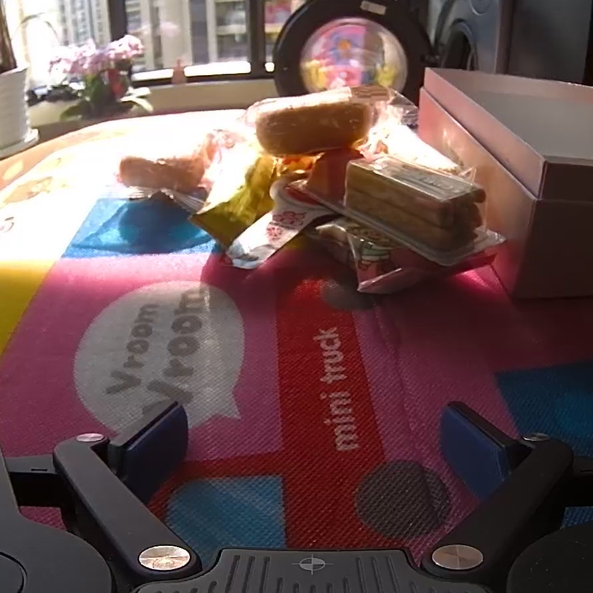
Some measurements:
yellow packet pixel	236,208
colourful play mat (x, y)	342,334
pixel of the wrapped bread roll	311,121
